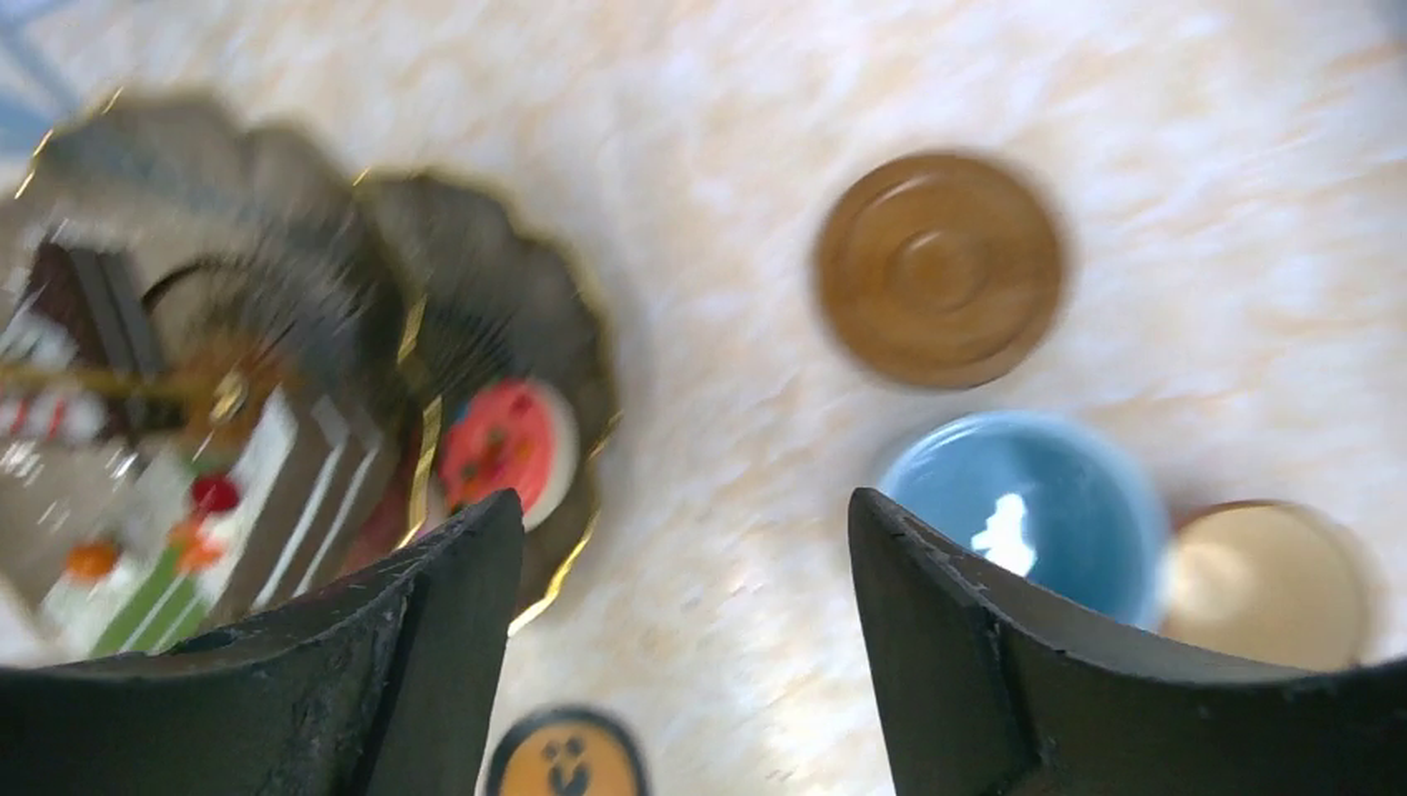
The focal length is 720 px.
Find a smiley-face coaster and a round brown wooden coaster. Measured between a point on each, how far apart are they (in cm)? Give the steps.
Smiley-face coaster: at (564, 755), depth ≈ 33.6 cm
Round brown wooden coaster: at (939, 256), depth ≈ 32.2 cm
Offset across the image ≈ 28.9 cm
Depth offset = 33.6 - 32.2 = 1.4 cm
Straight-line distance = √(offset across the image² + depth offset²) = √(28.9² + 1.4²) = 28.9 cm
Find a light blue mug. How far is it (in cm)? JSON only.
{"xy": [1012, 480], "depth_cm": 26.8}
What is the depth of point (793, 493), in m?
0.328
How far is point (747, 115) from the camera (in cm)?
35.9
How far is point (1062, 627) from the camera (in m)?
0.079
